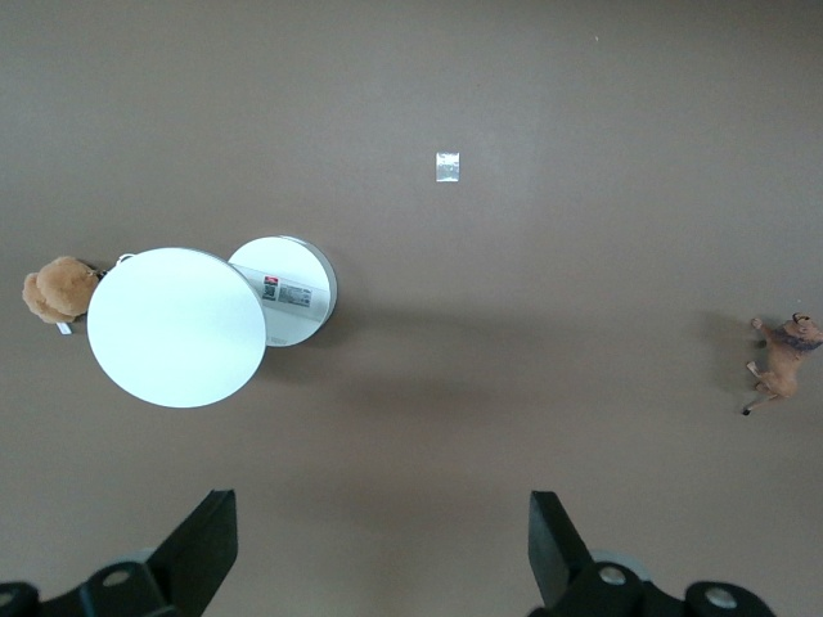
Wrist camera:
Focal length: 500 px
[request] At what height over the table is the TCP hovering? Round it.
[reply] approx. 40 cm
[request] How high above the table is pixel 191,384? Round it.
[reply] approx. 21 cm
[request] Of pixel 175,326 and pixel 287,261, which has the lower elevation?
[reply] pixel 287,261
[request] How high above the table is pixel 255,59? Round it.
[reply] approx. 0 cm
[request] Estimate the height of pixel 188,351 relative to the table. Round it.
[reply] approx. 21 cm
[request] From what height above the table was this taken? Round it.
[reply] approx. 55 cm
